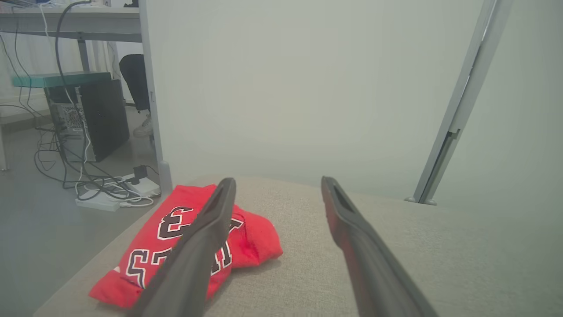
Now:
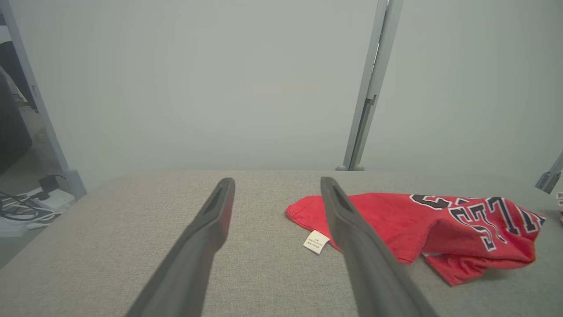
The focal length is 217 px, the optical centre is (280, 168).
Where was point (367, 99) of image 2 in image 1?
[449, 133]
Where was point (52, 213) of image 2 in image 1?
[139, 196]
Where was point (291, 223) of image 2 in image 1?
hidden
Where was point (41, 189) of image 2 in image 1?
[134, 175]
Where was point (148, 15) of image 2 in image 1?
[252, 42]
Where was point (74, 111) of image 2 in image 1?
[178, 115]
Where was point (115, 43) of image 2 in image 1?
[222, 63]
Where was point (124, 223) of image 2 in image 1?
hidden
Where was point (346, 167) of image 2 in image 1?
[416, 200]
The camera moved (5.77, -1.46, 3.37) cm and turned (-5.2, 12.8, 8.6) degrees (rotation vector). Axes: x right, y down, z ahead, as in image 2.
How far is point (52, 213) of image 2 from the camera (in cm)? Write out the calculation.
Same point in image 1: (139, 196)
Lens distortion: too large to triangulate
Depth ≈ 83.0 cm
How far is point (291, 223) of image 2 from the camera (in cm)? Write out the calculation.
Same point in image 1: hidden, so can't triangulate
Depth ≈ 32.9 cm
